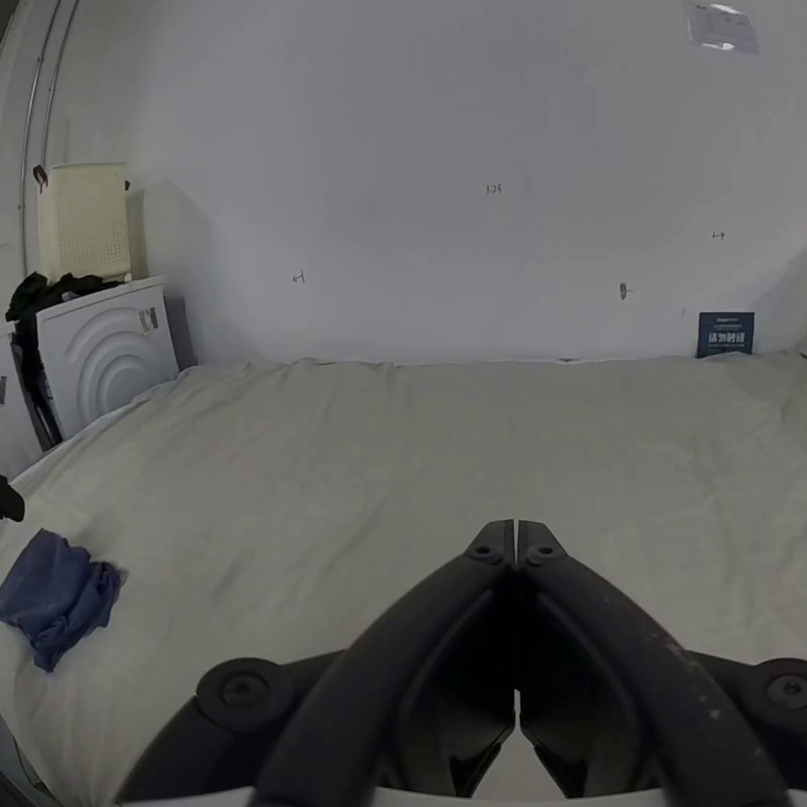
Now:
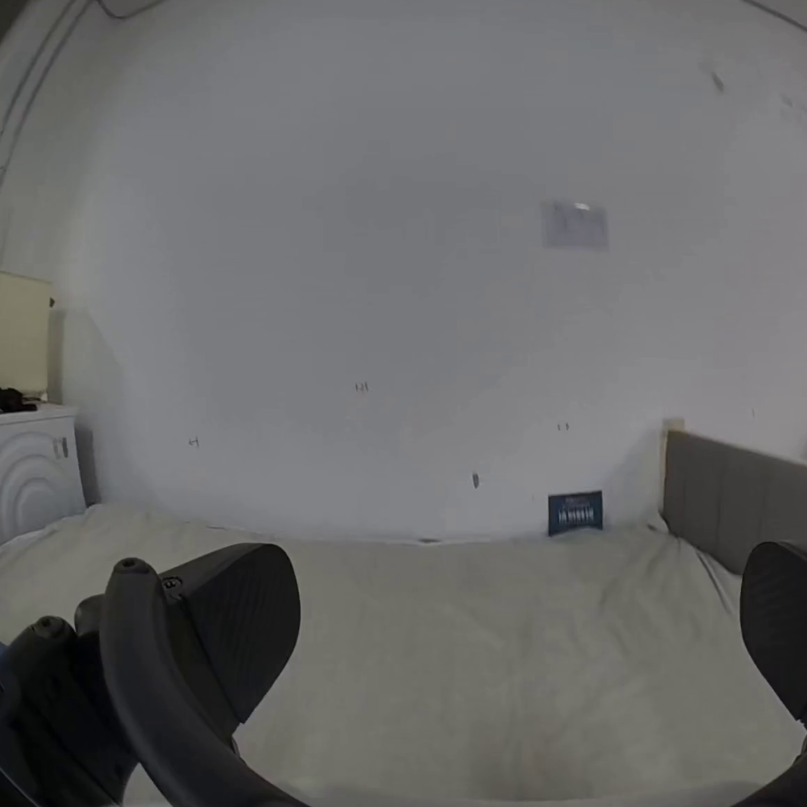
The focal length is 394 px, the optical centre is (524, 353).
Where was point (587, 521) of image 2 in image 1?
[737, 346]
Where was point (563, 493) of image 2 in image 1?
[715, 311]
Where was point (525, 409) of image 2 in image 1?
[678, 213]
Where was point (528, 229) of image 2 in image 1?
[671, 25]
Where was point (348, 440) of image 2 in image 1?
[479, 248]
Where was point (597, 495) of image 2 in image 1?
[749, 317]
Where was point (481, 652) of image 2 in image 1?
[669, 466]
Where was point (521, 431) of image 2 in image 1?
[674, 237]
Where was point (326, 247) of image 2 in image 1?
[442, 47]
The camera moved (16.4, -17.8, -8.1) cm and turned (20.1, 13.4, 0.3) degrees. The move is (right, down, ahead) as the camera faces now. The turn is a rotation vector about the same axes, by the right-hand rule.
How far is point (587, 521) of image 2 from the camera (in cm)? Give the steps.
Same point in image 1: (737, 346)
Lens distortion: too large to triangulate
Depth: about 118.9 cm
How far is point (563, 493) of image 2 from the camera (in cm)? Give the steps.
Same point in image 1: (715, 311)
Lens distortion: too large to triangulate
Depth: about 118.5 cm
